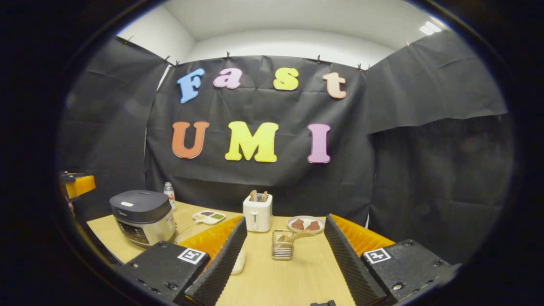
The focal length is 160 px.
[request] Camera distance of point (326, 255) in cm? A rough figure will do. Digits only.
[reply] 40
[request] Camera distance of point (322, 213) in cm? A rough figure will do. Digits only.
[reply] 99
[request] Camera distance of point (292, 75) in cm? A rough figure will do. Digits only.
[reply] 109
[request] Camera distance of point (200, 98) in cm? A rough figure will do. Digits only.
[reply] 105
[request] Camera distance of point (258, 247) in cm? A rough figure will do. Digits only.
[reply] 48
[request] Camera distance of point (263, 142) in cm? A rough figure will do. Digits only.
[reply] 105
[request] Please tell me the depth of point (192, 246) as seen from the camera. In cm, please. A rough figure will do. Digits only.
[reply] 8
